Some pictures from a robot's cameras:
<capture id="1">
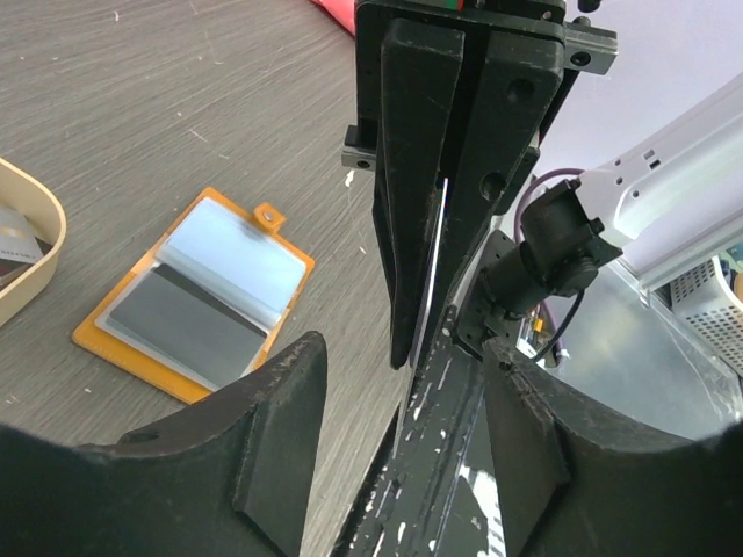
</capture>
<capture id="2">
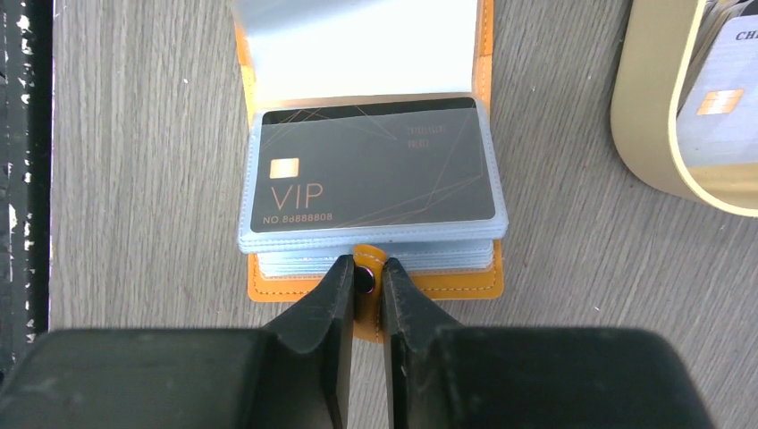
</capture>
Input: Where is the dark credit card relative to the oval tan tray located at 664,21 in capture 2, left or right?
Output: left
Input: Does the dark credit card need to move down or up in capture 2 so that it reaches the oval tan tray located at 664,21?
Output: up
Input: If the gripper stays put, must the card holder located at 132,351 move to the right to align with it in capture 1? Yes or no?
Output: yes
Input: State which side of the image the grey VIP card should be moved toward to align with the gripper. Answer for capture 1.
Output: right
